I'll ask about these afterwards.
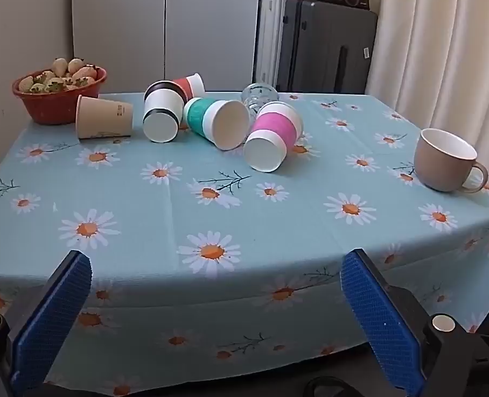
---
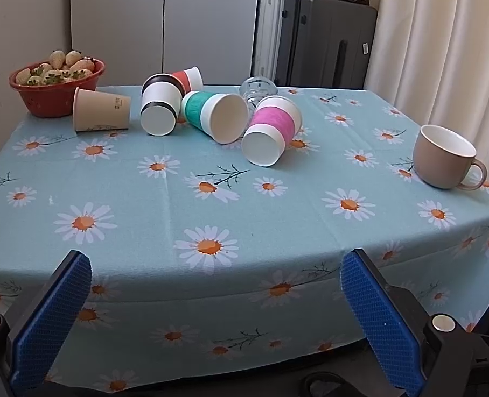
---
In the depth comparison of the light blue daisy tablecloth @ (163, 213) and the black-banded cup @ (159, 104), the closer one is the light blue daisy tablecloth.
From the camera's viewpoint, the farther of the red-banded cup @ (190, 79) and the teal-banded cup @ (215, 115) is the red-banded cup.
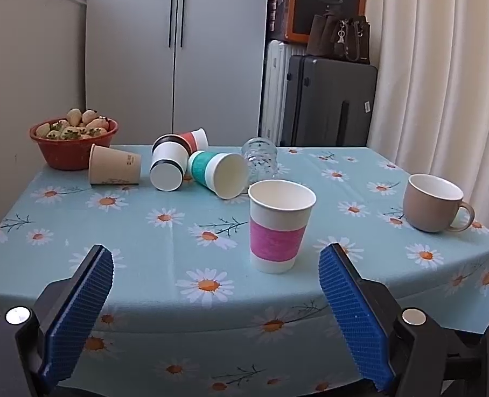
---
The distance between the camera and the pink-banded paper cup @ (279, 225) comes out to 343 mm.
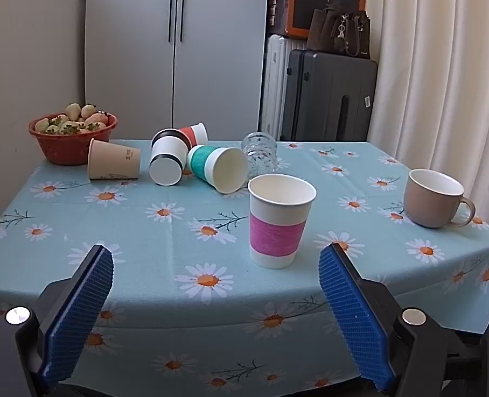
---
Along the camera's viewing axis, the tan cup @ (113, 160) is 514 mm out.
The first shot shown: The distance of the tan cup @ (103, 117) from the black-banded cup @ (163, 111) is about 93 mm.
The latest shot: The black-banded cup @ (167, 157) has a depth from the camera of 521 mm.
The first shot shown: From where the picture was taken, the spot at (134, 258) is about 302 mm away.
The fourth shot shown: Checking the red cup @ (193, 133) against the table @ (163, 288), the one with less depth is the table.
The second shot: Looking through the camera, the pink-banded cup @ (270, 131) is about 421 mm away.
